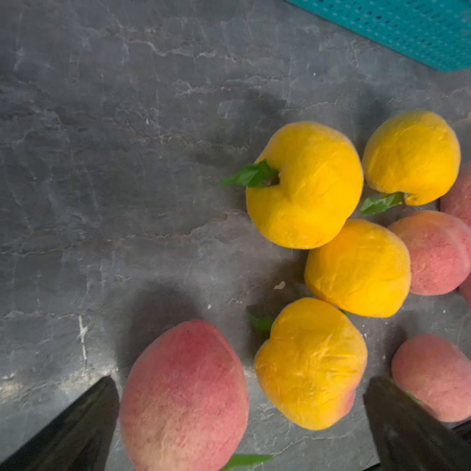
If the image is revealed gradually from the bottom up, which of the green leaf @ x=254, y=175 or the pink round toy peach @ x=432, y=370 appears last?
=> The green leaf.
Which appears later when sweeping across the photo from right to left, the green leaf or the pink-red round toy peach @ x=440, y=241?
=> The green leaf.
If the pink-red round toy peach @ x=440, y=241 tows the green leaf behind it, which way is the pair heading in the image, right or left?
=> Right.
